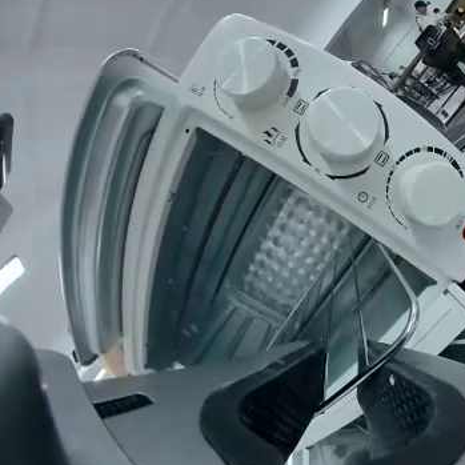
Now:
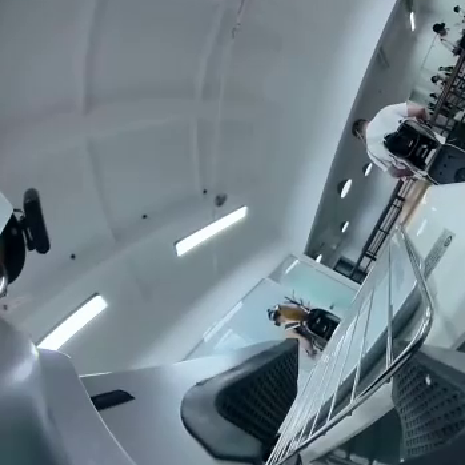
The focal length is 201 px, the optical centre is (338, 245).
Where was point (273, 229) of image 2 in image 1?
hidden
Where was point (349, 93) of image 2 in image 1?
hidden
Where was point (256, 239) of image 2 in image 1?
hidden
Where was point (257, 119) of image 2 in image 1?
hidden
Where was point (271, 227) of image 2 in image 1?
hidden
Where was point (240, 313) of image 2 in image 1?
hidden
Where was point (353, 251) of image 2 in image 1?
hidden
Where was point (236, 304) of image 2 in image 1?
hidden
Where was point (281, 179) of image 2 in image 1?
hidden
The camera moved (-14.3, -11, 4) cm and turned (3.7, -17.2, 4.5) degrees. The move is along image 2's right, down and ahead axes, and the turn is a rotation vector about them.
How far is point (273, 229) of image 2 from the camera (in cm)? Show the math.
Match in image 1: hidden, so can't triangulate
Depth by eye ~ 430.4 cm
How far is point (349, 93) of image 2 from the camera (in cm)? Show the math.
Match in image 1: hidden, so can't triangulate
Depth by eye ~ 249.6 cm
